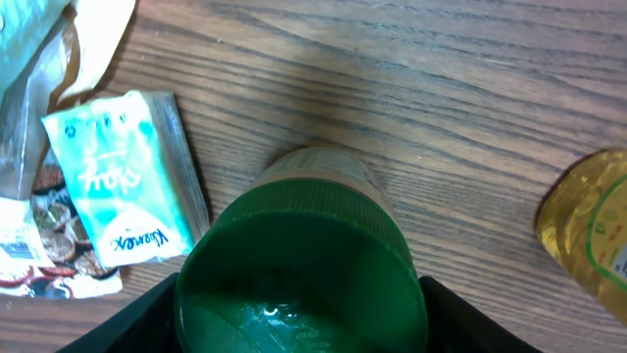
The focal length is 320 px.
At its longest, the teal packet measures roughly 7 centimetres.
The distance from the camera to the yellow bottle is 13 centimetres.
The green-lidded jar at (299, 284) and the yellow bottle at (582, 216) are 13 centimetres apart.
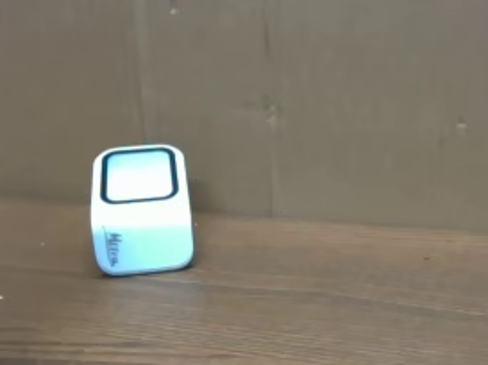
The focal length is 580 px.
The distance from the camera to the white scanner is 54 centimetres.
